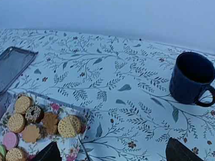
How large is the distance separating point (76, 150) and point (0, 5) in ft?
2.433

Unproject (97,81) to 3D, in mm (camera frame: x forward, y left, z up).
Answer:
(354, 24, -4)

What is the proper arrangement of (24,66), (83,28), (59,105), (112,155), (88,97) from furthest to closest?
(83,28) > (24,66) > (88,97) > (59,105) > (112,155)

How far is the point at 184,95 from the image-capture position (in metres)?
0.270

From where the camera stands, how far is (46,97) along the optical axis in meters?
0.334

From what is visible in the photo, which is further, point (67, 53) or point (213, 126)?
point (67, 53)

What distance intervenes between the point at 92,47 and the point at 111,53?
6.7cm

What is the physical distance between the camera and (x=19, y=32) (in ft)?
1.917

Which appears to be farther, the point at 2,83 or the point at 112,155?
the point at 2,83

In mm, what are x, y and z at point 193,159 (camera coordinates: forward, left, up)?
(63, -47, -44)

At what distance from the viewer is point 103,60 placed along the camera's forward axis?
0.402 metres

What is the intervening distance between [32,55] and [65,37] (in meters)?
0.134

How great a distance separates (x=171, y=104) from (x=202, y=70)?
10.5cm

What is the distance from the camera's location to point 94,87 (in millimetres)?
344

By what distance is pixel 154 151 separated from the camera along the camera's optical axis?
9.34 inches

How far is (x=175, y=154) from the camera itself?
82mm

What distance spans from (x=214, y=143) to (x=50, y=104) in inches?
14.31

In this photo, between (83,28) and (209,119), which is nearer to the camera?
(209,119)

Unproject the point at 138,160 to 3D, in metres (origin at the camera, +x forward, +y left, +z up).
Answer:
(0.230, -0.054, -0.144)

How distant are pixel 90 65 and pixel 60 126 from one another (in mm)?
186

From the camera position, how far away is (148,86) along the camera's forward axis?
1.092ft

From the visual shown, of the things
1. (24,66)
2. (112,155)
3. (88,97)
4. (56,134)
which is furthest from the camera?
(24,66)

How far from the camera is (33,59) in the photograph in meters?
0.429
